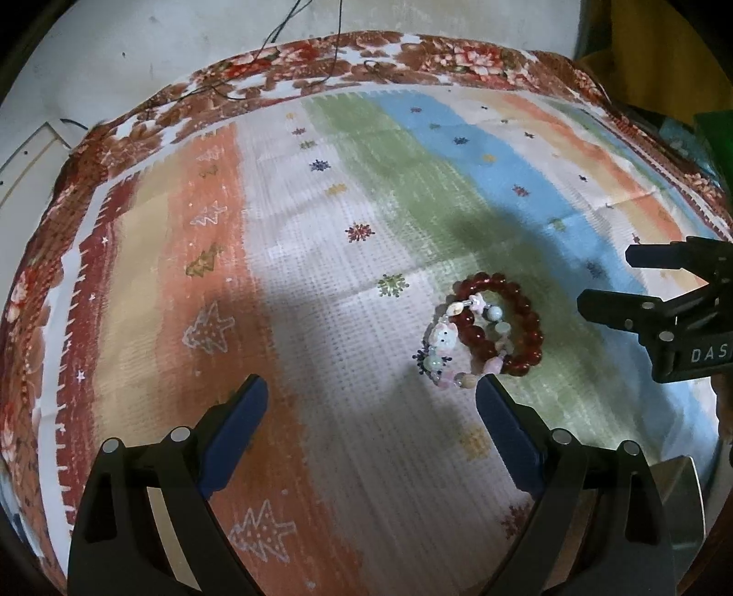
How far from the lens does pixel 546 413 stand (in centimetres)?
14.5

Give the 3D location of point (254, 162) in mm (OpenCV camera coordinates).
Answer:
(-139, -168, 288)

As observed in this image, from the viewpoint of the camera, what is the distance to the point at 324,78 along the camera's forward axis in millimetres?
476

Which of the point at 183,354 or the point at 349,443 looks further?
the point at 183,354

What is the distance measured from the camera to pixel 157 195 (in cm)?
26.9

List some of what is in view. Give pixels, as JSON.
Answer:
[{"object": "pastel charm bracelet", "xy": [446, 342]}, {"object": "red bead bracelet", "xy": [526, 321]}]

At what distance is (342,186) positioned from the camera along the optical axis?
0.841ft

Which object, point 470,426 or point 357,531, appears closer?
point 357,531

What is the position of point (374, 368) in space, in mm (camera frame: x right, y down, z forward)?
(2, 39, 164)

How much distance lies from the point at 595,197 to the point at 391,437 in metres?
0.380

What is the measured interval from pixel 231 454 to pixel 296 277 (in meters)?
0.142

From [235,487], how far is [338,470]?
6.2 centimetres

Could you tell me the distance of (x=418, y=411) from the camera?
0.150 metres

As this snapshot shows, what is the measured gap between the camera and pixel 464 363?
16.4 centimetres

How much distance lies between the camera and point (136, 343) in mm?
168

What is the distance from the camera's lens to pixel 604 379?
15.2 centimetres

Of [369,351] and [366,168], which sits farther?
[366,168]

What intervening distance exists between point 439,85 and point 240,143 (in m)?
0.444
